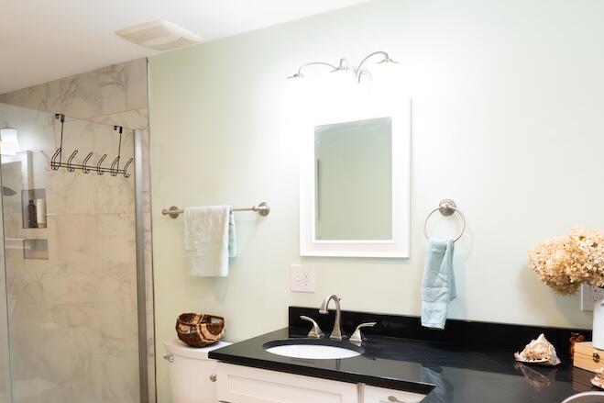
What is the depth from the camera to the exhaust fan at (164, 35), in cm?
265.3
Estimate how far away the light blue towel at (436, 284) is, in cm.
213.2
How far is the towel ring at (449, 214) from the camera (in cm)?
215.6
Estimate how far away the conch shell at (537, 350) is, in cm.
191.2
